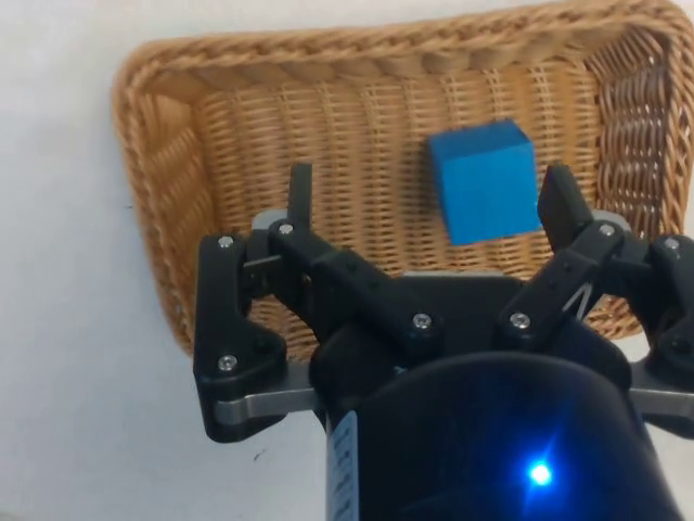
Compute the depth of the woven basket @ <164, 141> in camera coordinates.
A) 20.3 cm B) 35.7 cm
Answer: B
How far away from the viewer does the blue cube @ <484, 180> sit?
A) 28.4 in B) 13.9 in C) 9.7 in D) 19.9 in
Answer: B
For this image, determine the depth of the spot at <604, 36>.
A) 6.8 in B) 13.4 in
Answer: B
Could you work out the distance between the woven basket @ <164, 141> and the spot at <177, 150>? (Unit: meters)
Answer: 0.013 m.
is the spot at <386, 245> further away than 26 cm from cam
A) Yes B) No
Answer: A
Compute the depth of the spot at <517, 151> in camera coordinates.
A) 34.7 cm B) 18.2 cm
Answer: A
